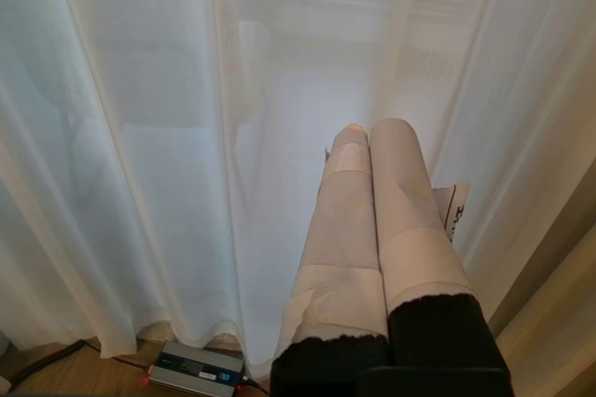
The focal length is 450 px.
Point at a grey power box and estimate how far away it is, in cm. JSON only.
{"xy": [196, 370], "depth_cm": 110.0}
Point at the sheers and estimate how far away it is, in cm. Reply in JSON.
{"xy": [95, 159], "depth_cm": 71.8}
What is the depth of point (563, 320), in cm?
62.9
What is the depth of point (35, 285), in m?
0.898
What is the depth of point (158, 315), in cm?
113.4
